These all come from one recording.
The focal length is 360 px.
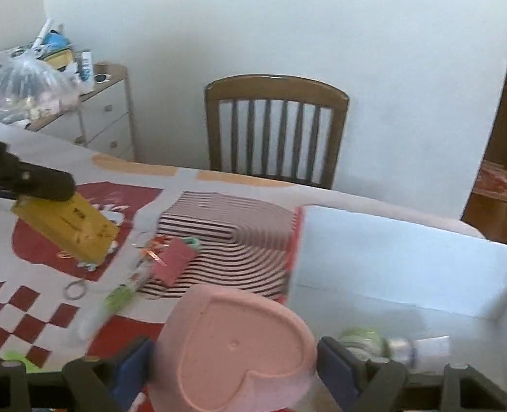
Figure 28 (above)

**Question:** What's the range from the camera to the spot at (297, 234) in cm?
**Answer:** 32.3 cm

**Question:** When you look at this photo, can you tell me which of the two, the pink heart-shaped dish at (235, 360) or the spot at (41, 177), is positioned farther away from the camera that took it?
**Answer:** The spot at (41, 177)

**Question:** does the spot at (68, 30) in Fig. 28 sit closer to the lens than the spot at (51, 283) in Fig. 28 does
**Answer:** No

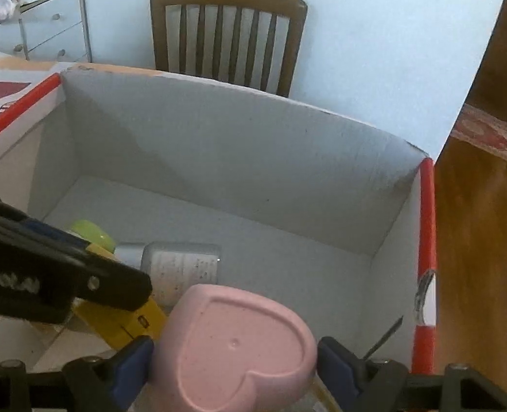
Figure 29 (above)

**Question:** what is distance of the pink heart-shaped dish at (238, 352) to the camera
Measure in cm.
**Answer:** 11.4 cm

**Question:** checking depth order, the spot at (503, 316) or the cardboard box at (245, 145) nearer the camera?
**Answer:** The cardboard box at (245, 145)

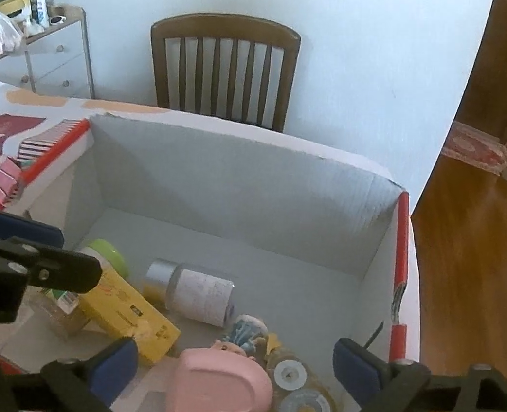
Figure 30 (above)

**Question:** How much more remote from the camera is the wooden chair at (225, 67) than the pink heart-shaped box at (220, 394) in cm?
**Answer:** 92.1 cm

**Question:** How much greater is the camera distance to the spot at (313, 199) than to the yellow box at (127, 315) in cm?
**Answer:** 5.5 cm

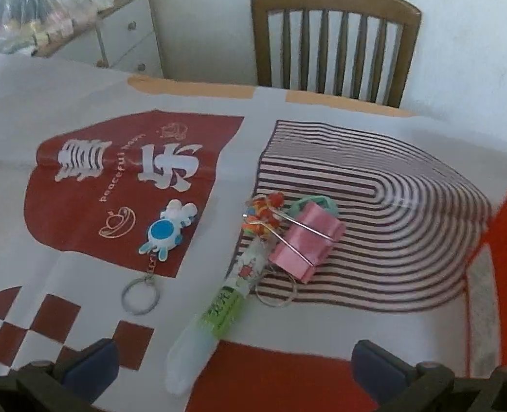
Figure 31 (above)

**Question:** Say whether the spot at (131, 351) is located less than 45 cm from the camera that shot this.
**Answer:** Yes

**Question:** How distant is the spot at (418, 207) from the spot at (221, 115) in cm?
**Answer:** 23.3 cm

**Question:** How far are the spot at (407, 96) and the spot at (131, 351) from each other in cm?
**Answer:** 107.8 cm

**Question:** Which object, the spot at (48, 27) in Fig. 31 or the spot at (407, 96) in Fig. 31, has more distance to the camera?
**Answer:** The spot at (407, 96) in Fig. 31

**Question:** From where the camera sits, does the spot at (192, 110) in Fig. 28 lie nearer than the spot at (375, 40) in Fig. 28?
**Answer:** No

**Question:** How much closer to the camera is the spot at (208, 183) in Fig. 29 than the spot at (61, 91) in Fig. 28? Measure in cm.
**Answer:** 57.2 cm

